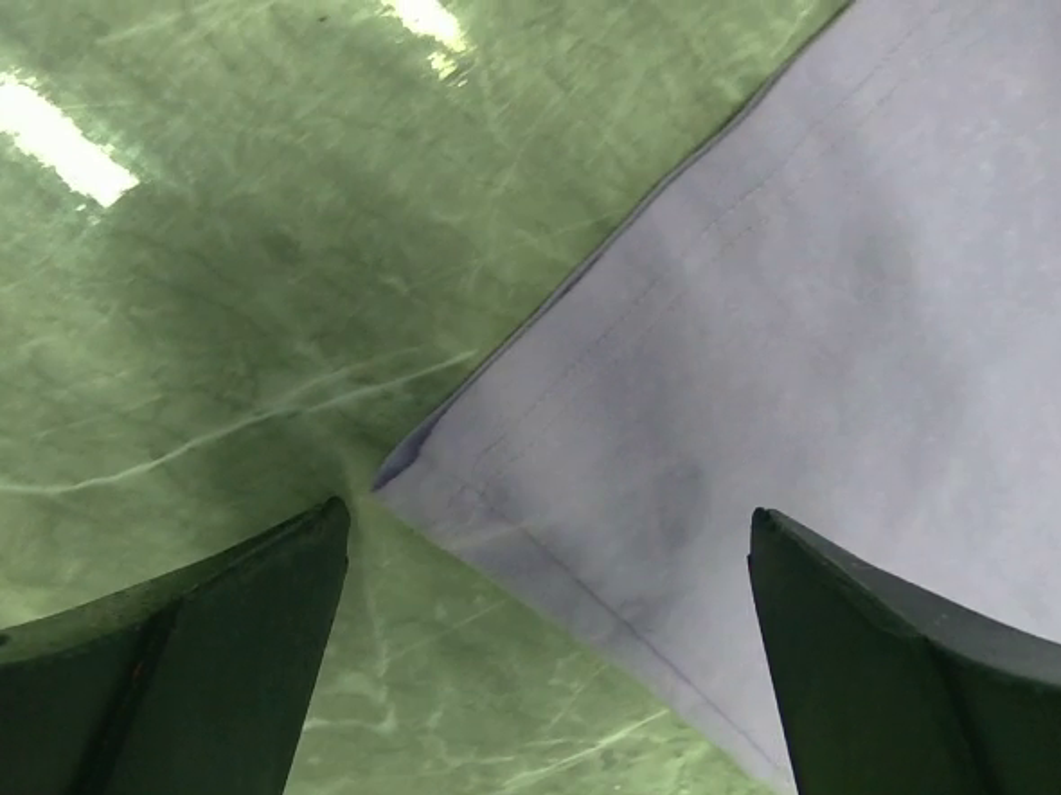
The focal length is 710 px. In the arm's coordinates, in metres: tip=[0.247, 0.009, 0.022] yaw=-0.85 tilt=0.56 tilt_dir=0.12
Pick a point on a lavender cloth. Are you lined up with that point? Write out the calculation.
Lavender cloth: pixel (869, 328)
Spot straight below the gripper: (525, 486)
Offset right in the picture ≈ 0.086 m
Offset up in the picture ≈ 0.031 m
Picture right, in the arm's axes = (cos(yaw), sin(yaw)) = (cos(-0.85), sin(-0.85)) = (0.660, -0.751)
Picture up, in the arm's axes = (-sin(yaw), cos(yaw)) = (0.751, 0.660)
Move = offset right · picture right + offset up · picture up = 0.086 · (0.660, -0.751) + 0.031 · (0.751, 0.660) = (0.080, -0.044) m
Target = tip + move = (0.247, 0.009) + (0.080, -0.044) = (0.327, -0.035) m
Length of the move = √(0.080² + (-0.044)²) = 0.091 m
Lined up (within 0.02 m)? 0.091 ≥ 0.02, so no
